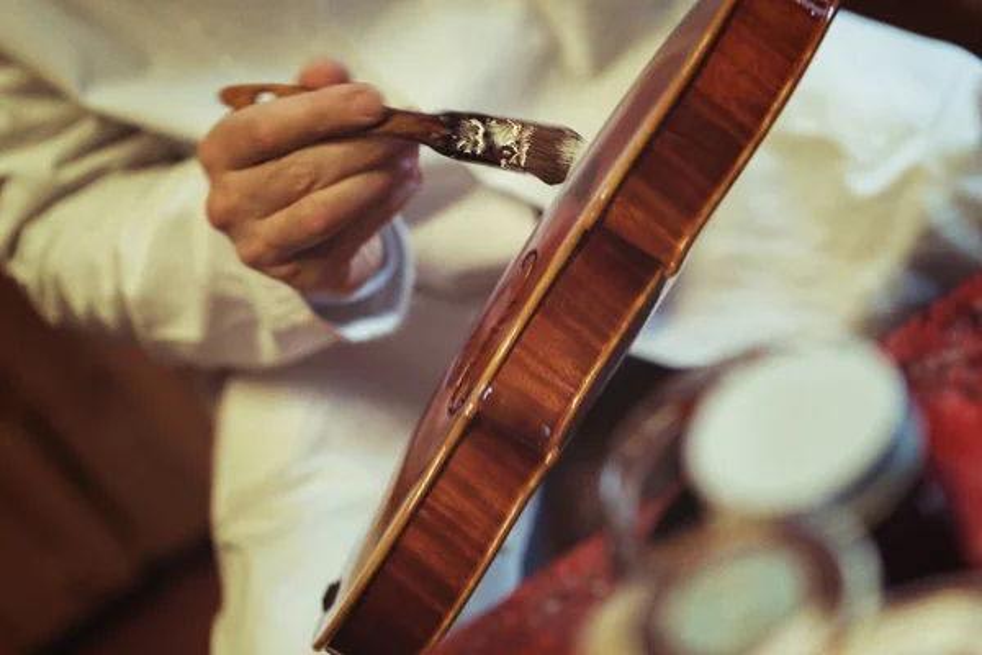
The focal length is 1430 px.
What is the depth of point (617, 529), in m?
0.79
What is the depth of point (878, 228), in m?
0.92
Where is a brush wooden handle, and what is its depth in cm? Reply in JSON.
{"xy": [385, 128], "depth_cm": 67.7}
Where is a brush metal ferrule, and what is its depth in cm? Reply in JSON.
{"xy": [493, 140], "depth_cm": 64.2}
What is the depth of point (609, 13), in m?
0.92
